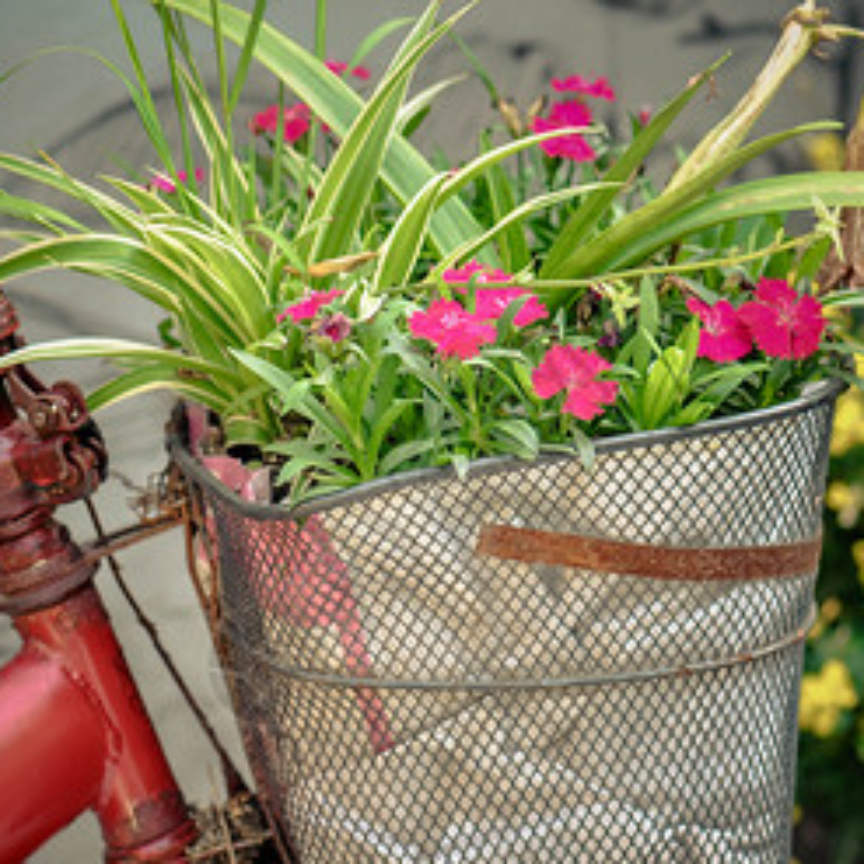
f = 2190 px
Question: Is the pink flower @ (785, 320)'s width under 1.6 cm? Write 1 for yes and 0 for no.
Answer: 0

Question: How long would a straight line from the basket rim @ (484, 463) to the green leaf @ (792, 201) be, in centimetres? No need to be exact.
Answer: 20

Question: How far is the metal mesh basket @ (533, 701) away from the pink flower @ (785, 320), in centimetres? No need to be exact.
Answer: 21

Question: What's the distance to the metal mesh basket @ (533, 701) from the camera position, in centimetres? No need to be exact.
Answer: 103

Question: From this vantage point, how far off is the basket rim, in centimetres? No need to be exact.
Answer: 99

